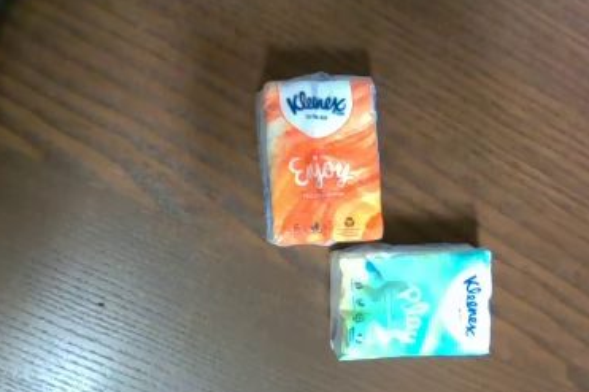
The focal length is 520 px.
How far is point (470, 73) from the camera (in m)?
0.26
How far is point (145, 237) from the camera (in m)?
0.26
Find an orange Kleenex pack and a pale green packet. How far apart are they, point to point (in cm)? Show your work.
Orange Kleenex pack: at (318, 108), depth ~ 23.0 cm
Pale green packet: at (410, 291), depth ~ 23.7 cm
Gap in the image plane ~ 9.3 cm
Depth gap = 23.7 - 23.0 = 0.7 cm
Distance = sqrt(gap in the image plane**2 + depth gap**2) = sqrt(9.3**2 + 0.7**2) = 9.3 cm
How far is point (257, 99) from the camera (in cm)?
23.5
